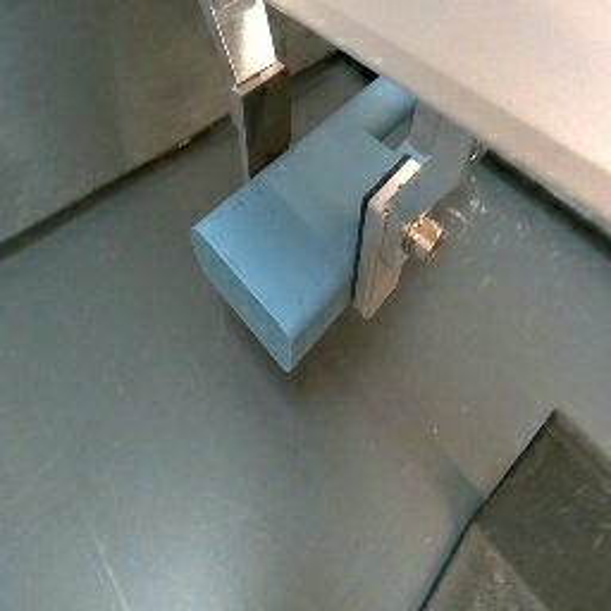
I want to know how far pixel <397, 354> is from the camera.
0.169 m
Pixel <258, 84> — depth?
0.137 m
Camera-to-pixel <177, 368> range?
0.161 m
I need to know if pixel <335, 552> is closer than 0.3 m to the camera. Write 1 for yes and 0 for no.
1
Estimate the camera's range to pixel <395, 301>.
0.183 m
